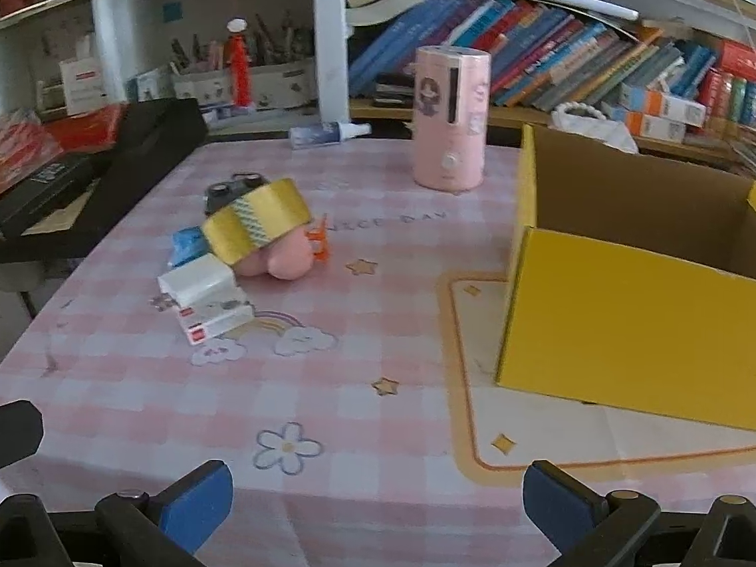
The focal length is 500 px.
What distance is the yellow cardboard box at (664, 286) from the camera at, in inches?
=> Looking through the camera, the yellow cardboard box at (664, 286) is about 9.3 inches away.
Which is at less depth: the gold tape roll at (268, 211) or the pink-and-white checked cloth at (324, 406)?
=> Checking the gold tape roll at (268, 211) against the pink-and-white checked cloth at (324, 406), the one with less depth is the pink-and-white checked cloth.
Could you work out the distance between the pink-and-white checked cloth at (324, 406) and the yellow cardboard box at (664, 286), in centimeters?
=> The yellow cardboard box at (664, 286) lies at a distance from the pink-and-white checked cloth at (324, 406) of about 21.4 centimeters.
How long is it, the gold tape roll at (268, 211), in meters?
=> The longest side of the gold tape roll at (268, 211) is approximately 0.085 meters.
